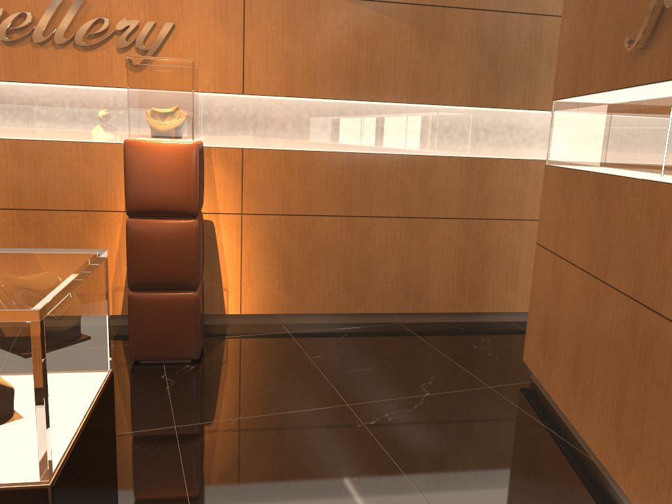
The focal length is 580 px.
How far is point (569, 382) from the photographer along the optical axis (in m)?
3.19

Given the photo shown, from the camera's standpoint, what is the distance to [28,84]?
4191mm

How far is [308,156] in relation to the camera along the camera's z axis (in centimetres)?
461

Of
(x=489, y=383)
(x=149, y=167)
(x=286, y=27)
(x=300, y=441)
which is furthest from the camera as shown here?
(x=286, y=27)

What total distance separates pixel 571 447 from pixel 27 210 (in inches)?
158

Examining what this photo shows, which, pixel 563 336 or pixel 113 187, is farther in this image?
pixel 113 187

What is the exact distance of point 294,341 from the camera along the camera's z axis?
14.8 feet

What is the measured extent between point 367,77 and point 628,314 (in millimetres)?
2781

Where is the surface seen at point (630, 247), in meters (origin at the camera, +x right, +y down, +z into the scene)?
(1.31, -0.02, 2.59)

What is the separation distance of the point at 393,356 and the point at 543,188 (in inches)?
62.3

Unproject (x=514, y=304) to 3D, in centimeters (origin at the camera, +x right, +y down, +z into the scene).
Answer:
(158, 47, 516)

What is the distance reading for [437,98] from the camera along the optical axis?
468cm

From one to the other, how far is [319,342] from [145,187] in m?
1.76

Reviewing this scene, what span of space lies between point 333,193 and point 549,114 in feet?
6.34

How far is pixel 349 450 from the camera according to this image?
9.77 ft

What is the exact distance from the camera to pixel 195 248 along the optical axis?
3.81 meters

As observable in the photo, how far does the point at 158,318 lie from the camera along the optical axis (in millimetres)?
3852

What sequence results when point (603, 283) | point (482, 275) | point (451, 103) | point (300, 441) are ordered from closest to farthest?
1. point (603, 283)
2. point (300, 441)
3. point (451, 103)
4. point (482, 275)

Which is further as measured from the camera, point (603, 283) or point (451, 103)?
point (451, 103)

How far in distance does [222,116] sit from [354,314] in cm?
196

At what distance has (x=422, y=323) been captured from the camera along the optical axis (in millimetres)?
5074

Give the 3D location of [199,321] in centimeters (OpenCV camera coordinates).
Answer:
(-92, 47, 393)

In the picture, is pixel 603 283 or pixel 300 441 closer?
pixel 603 283
